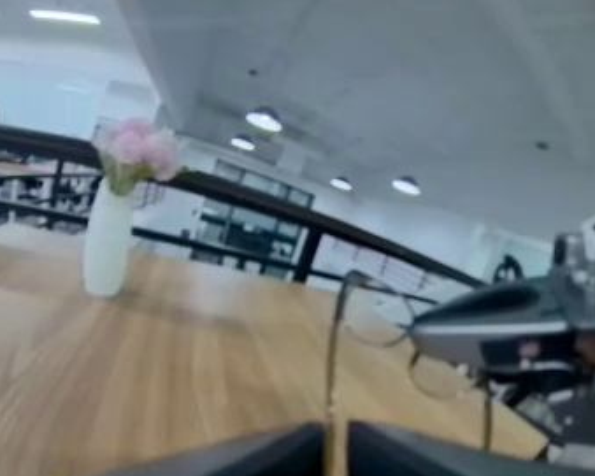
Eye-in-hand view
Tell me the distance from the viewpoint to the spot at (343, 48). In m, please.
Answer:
3.333 m
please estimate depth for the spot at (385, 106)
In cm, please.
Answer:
422.7 cm
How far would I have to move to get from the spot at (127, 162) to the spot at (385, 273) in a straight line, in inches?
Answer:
252.6 in
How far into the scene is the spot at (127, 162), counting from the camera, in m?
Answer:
0.342 m
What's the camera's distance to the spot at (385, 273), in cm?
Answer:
622.3 cm
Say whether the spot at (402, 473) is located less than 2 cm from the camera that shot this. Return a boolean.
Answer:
false
